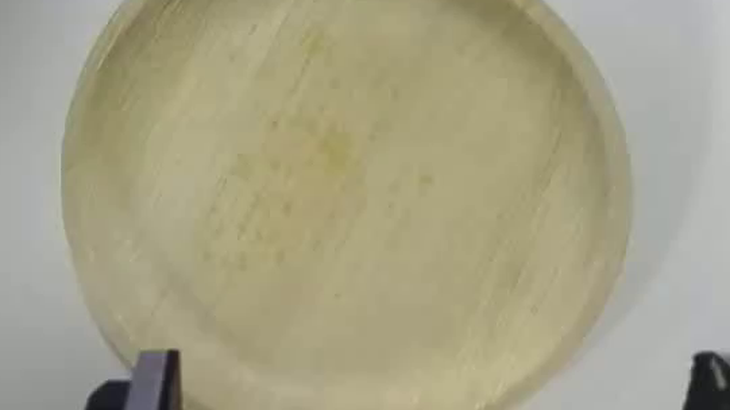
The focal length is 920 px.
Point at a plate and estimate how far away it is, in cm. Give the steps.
Location: (346, 166)
Edge pixels: (62, 187), (629, 187)
Apparent size = 629 - 62 = 567 px
True size ~ 25.7 cm
Depth = focal length * true size / apparent size = 920 * 25.7 / 567 = 41.7 cm
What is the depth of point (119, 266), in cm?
45.0
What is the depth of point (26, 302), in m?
0.480
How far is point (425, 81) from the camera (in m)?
0.408
